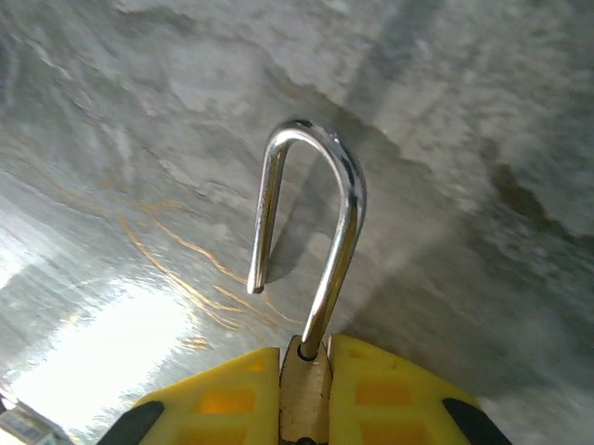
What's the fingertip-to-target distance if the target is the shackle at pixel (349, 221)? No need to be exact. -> roughly 5 cm
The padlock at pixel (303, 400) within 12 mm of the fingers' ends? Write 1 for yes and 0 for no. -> 0
